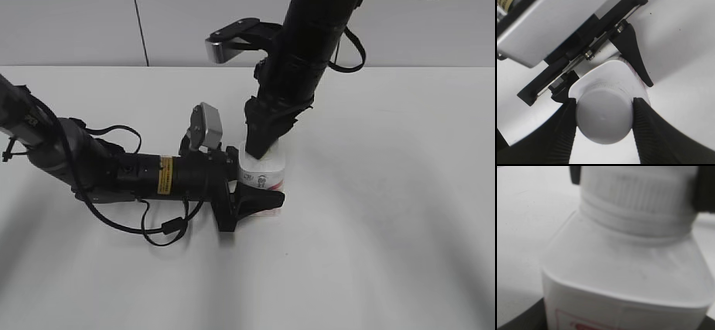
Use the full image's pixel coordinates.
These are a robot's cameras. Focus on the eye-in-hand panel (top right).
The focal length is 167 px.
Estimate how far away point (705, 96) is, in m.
0.208
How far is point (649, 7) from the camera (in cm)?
19.9
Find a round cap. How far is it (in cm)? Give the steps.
Location: (603, 116)
Edge pixels: (603, 86), (606, 144)
Apparent size = sqrt((606 - 603)^2 + (144 - 86)^2) = 58 px
True size: about 3.7 cm
Depth = focal length * true size / apparent size = 167 * 3.7 / 58 = 10.7 cm
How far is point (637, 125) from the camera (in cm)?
10.7
